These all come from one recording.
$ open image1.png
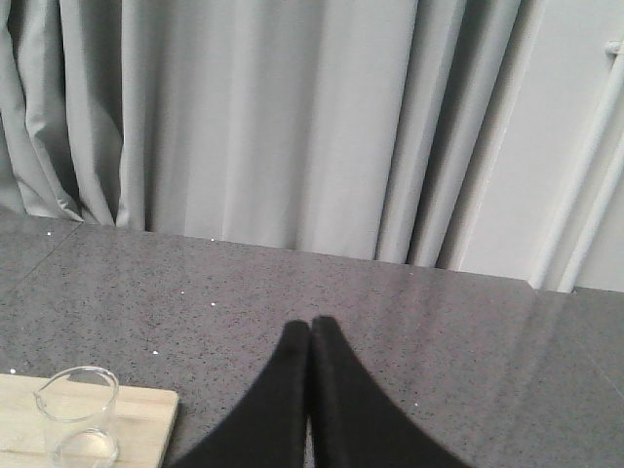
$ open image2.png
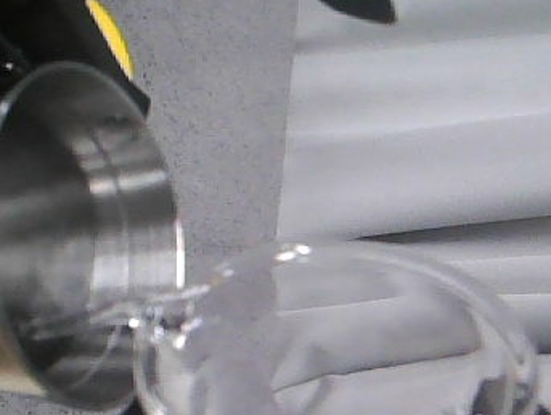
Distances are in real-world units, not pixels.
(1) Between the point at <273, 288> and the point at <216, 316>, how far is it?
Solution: about 1.0 centimetres
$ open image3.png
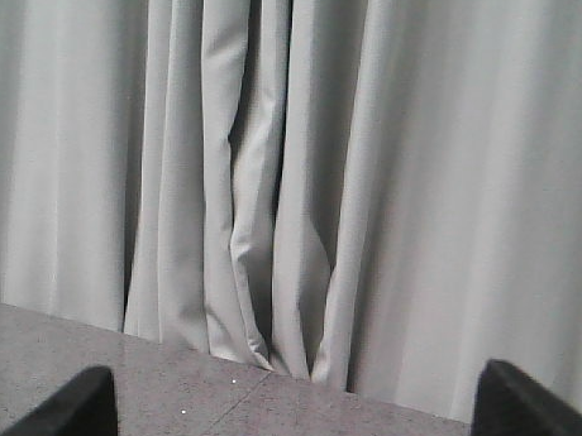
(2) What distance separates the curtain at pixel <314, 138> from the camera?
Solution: about 63.6 centimetres
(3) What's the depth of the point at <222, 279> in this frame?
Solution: about 69.7 centimetres
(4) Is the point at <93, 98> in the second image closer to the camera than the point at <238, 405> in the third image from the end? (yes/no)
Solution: no
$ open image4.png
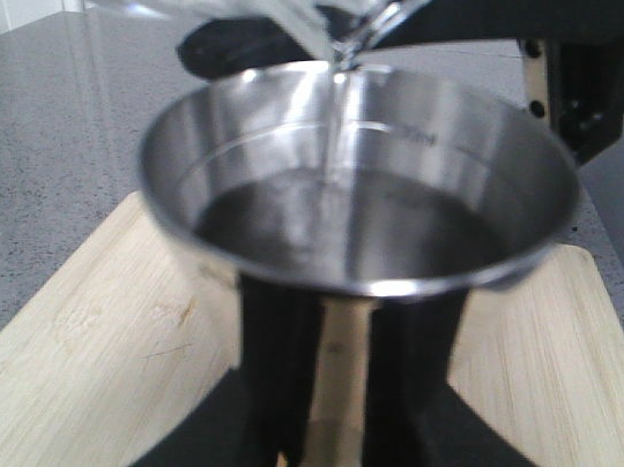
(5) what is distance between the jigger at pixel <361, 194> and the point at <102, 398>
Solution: about 18.5 centimetres
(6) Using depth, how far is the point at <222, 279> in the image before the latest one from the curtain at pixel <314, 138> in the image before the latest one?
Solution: about 19.2 centimetres
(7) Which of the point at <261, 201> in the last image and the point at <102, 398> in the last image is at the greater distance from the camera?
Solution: the point at <102, 398> in the last image
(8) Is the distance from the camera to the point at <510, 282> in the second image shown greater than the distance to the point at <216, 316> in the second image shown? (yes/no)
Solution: yes
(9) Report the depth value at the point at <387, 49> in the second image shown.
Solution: about 71.2 centimetres
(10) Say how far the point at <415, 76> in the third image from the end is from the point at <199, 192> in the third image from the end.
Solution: about 25.9 centimetres
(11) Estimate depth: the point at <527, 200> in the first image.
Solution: about 69.0 centimetres
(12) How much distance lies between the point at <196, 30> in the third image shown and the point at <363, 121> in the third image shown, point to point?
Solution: about 21.0 centimetres
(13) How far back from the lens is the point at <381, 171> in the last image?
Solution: about 8.6 centimetres
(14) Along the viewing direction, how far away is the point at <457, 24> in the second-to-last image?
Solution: about 61.6 centimetres
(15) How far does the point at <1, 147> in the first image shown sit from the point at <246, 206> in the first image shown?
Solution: about 34.0 centimetres
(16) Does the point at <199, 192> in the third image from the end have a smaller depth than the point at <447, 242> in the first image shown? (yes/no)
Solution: yes
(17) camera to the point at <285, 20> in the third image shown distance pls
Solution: about 63.9 centimetres
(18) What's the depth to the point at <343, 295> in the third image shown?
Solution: about 64.9 centimetres
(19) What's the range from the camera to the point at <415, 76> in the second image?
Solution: about 69.1 centimetres
